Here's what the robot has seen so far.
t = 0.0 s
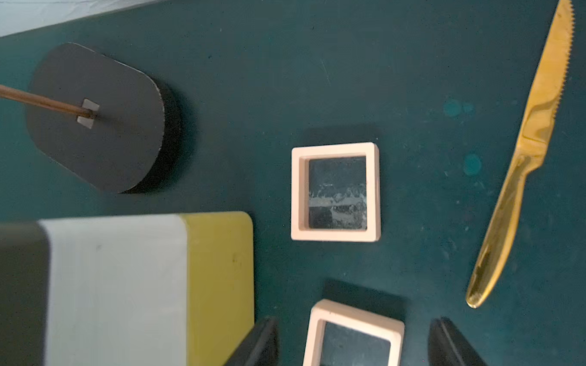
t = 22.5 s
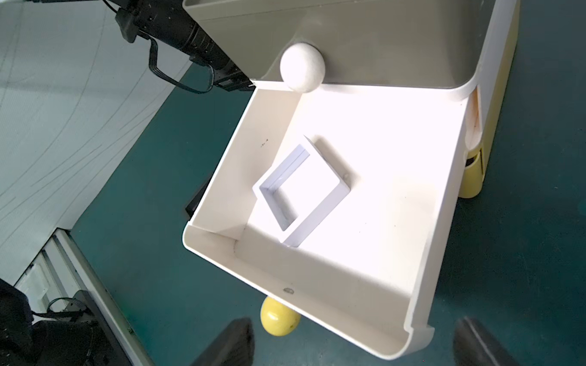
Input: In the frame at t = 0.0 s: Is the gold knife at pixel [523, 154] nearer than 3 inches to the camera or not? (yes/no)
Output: no
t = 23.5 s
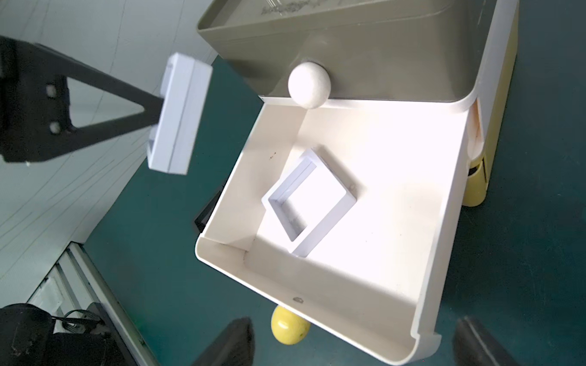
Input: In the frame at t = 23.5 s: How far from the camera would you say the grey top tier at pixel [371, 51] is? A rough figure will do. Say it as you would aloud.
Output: six inches
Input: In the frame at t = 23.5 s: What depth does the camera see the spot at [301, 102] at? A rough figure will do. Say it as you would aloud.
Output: eight inches
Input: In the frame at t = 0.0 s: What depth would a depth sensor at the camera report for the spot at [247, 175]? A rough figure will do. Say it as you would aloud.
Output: eleven inches
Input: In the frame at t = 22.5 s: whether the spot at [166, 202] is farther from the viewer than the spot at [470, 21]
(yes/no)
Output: yes
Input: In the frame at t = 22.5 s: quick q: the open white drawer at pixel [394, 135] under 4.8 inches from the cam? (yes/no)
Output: no
